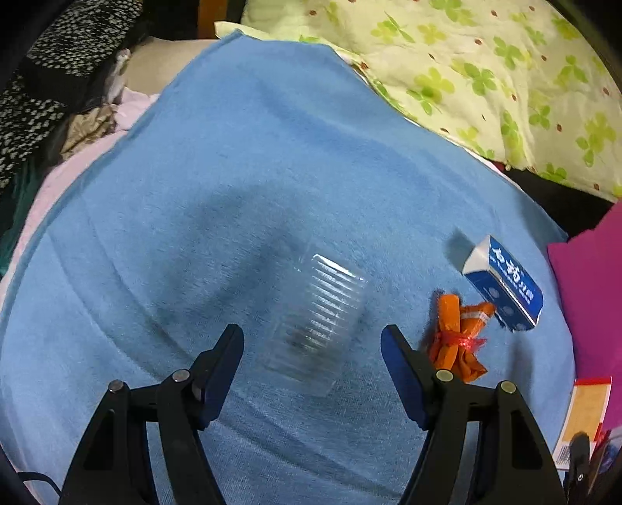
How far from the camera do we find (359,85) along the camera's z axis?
0.30 meters

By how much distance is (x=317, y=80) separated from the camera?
10.40 inches

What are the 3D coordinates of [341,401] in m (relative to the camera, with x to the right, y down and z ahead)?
(0.019, 0.087, 0.135)

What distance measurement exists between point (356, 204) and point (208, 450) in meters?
0.23

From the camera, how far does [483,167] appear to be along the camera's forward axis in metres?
0.34

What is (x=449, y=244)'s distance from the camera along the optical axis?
0.686ft

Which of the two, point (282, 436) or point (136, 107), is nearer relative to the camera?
point (282, 436)

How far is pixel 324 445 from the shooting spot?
0.12m

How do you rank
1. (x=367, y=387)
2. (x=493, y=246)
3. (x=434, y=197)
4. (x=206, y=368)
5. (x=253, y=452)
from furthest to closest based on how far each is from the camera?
(x=434, y=197) > (x=493, y=246) > (x=367, y=387) > (x=253, y=452) > (x=206, y=368)

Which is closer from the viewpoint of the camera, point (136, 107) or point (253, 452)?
point (253, 452)

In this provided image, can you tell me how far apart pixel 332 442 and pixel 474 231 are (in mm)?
254

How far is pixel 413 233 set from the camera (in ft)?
0.68

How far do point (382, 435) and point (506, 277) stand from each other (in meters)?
0.16

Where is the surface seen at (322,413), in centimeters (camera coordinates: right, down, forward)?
(0.7, 9.2, 13.0)

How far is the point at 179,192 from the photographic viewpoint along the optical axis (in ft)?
0.62

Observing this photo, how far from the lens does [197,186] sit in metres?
0.20

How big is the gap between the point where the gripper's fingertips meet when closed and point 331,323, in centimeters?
3.2

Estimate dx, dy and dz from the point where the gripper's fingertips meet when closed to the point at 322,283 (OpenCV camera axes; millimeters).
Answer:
(9, -22, 40)

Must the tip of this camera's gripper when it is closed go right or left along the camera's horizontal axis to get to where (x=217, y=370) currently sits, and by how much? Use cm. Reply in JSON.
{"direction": "left", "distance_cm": 3.5}

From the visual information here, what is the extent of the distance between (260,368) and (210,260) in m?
0.09

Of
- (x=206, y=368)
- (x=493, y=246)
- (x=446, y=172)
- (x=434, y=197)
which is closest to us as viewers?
(x=206, y=368)

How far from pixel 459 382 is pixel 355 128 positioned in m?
0.29

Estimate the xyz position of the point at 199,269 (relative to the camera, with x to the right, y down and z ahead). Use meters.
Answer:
(-0.081, 0.002, 0.161)

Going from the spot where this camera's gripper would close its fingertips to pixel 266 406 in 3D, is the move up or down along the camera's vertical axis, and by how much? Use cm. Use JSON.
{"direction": "down", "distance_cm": 5.2}

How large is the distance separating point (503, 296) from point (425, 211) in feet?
0.39

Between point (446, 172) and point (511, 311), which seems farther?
point (446, 172)

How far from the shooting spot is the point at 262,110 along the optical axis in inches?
9.96
